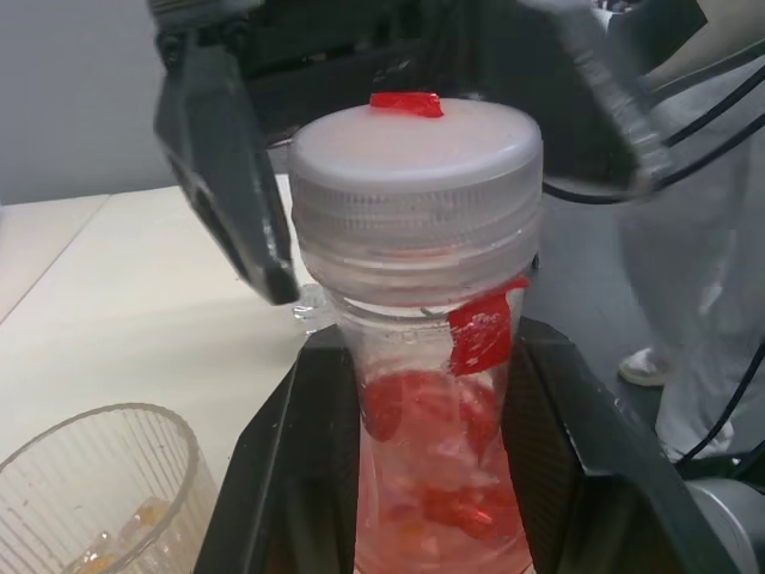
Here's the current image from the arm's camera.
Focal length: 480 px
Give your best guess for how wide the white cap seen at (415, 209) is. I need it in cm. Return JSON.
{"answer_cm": 3.3}
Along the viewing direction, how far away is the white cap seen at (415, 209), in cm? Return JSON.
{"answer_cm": 5.6}
